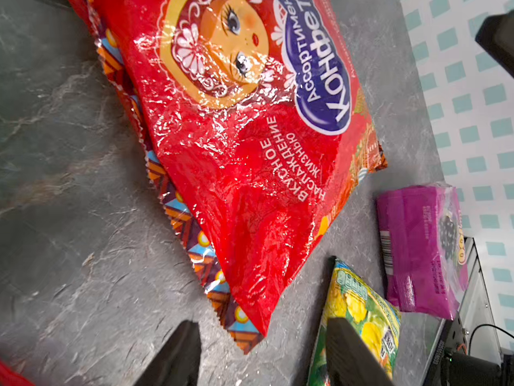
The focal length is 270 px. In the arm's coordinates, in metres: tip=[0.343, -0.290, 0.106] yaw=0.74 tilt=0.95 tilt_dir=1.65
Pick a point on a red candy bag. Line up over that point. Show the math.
Red candy bag: pixel (243, 99)
Spot straight below the gripper: (259, 336)
Error right in the image ≈ 0.027 m, after correcting for the viewing angle (in raw pixels, the point is left of the landing spot)
Error up in the image ≈ 0.116 m
Image right, in the arm's axes = (cos(yaw), sin(yaw)) = (cos(0.74), sin(0.74)) = (0.738, 0.674)
Image up, in the arm's axes = (-sin(yaw), cos(yaw)) = (-0.674, 0.738)
Move = error right × image right + error up × image up = 0.027 × (0.738, 0.674) + 0.116 × (-0.674, 0.738) = (-0.058, 0.104) m
New position = tip + move = (0.343, -0.290) + (-0.058, 0.104) = (0.285, -0.186) m
Distance to move = √((-0.058)² + 0.104²) = 0.119 m
Lined up before moving (within 0.02 m)? 0.119 ≥ 0.02, so no
